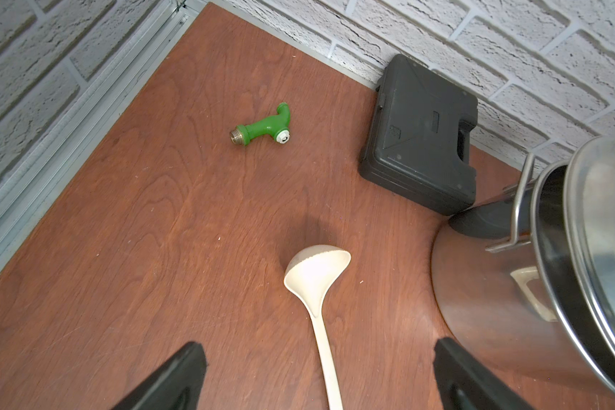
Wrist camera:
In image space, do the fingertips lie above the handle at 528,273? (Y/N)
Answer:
N.
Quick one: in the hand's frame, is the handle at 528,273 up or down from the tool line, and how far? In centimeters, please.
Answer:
Down by 7 cm.
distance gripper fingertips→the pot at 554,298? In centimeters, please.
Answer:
25 cm.
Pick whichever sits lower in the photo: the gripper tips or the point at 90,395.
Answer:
The point at 90,395.
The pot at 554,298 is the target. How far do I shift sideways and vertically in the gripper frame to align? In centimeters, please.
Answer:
Right by 21 cm, down by 8 cm.
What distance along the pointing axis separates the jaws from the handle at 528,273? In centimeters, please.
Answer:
13 cm.
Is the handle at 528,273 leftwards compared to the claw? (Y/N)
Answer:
N.
